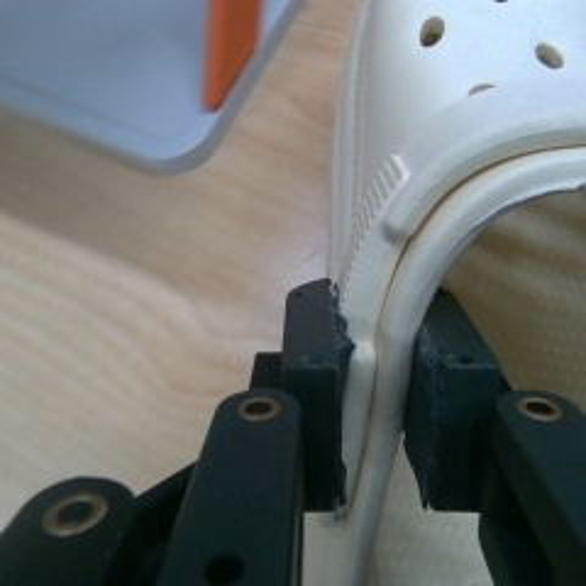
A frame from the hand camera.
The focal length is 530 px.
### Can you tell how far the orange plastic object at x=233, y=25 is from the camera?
0.210 meters

